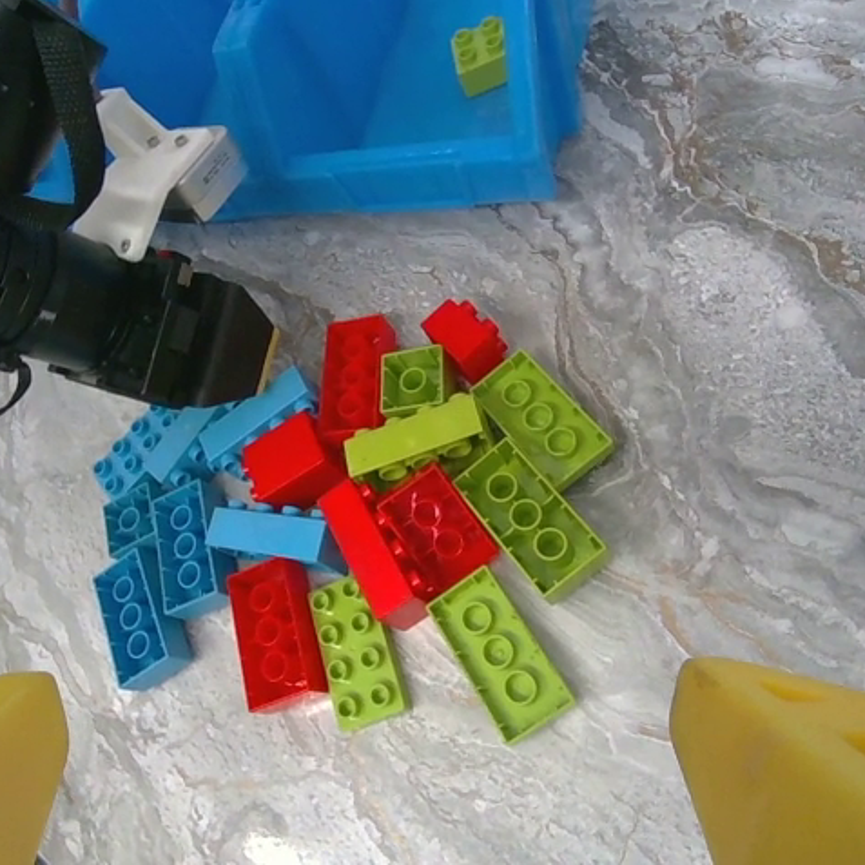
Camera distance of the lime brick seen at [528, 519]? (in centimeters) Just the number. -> 29.8
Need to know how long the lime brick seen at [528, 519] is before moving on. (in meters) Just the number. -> 0.065
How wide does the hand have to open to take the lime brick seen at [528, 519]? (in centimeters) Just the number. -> 3.2
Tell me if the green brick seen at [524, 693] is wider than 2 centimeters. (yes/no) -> yes
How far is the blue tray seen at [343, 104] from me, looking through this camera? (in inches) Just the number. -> 16.7
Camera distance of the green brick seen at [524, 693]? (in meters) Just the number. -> 0.277
